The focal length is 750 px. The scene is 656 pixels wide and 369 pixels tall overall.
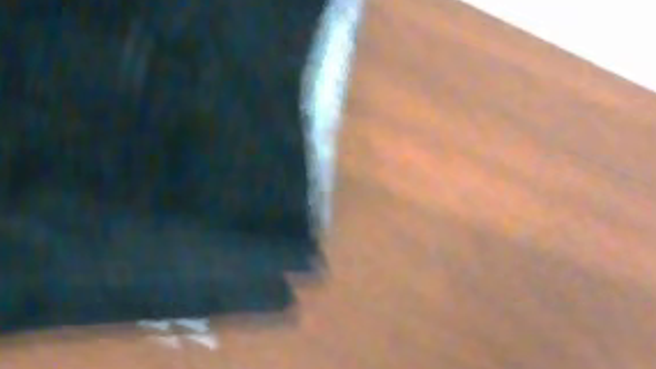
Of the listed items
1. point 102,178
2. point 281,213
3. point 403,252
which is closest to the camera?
point 102,178

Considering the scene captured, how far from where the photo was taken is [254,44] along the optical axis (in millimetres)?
423

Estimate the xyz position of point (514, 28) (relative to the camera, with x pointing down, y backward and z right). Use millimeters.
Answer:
(-105, -559, 125)

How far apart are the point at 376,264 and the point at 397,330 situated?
0.142 feet

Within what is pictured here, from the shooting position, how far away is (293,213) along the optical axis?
0.411 meters

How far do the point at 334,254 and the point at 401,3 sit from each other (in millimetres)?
179

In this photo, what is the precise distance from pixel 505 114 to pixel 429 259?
0.120 m

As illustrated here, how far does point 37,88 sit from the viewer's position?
1.242ft

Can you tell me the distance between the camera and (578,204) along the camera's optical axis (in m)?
0.548

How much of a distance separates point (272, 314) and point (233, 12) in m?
0.172

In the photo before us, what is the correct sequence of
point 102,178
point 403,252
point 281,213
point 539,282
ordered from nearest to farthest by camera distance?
point 102,178
point 281,213
point 403,252
point 539,282

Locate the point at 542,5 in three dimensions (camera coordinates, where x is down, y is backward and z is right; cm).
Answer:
(-11.5, -53.3, 13.6)

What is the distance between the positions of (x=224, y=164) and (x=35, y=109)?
0.336 ft

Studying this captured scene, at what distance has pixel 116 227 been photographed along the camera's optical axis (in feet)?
1.222

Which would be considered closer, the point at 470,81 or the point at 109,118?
the point at 109,118

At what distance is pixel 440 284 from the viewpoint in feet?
1.601

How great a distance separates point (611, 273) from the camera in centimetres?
54.6

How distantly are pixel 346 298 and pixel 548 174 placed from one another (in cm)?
17.8

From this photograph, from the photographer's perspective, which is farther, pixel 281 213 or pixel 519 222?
pixel 519 222

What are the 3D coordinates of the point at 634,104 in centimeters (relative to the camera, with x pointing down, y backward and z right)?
(-5.5, -58.9, 21.7)

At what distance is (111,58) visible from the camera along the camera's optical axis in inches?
15.55

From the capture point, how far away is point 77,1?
395 mm

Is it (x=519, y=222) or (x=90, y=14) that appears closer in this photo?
(x=90, y=14)
